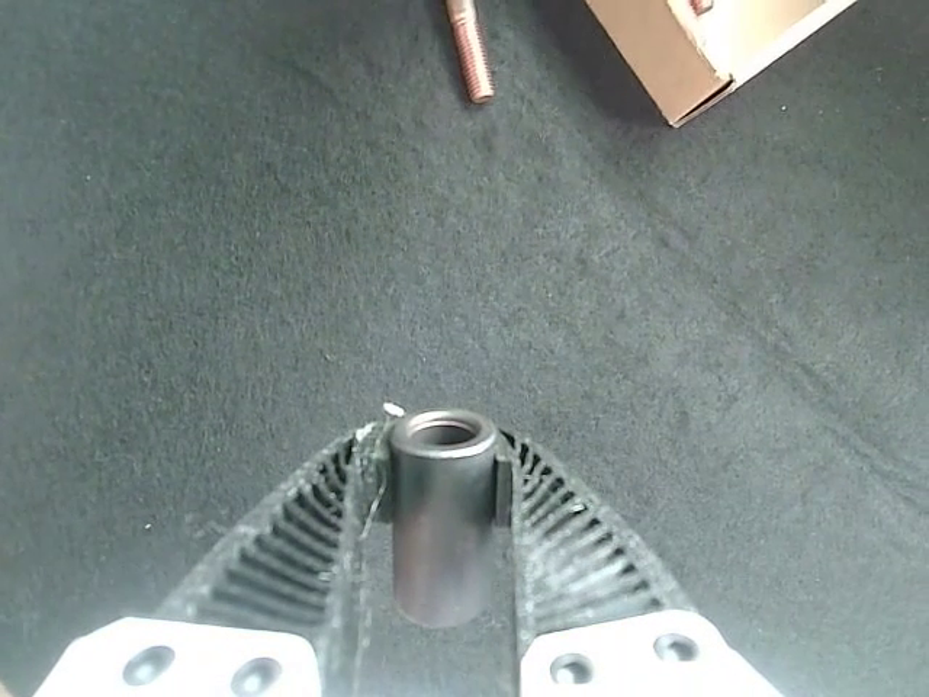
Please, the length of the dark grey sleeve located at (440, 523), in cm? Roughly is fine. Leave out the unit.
4
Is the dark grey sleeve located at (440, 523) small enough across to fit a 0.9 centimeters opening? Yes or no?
No.
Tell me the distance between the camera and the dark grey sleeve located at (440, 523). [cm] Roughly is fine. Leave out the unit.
12
